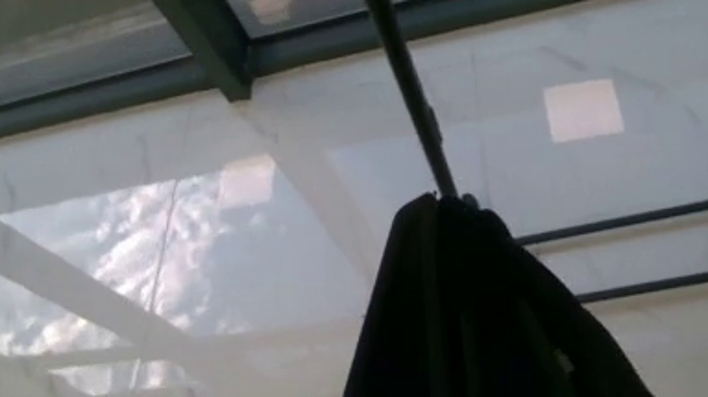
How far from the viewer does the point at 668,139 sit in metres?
1.208

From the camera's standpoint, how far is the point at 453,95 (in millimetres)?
1439

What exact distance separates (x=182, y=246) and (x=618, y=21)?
3.792 feet

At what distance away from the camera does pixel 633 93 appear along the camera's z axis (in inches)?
50.85

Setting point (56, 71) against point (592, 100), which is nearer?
point (592, 100)

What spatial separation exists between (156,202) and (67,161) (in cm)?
37.9

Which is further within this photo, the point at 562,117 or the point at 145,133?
the point at 145,133

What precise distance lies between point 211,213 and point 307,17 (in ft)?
1.917

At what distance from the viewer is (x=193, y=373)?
49.24 inches

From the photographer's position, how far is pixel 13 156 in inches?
71.65

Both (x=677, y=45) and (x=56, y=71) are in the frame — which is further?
(x=56, y=71)

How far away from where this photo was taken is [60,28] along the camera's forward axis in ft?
5.447

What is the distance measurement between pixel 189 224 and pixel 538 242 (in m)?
0.818

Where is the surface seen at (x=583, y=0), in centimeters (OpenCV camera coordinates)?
(55.7, -47.8, 146.2)

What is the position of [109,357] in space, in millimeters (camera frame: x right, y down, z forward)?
(-539, 354, 1336)

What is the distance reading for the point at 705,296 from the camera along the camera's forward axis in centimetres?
102.6

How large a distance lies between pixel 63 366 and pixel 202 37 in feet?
2.700

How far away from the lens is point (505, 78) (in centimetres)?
141.8

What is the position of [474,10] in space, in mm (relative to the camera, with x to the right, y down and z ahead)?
(298, -464, 1505)

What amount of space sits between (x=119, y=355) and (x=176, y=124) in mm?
648

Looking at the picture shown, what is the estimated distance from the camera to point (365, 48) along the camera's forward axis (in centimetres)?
159.7
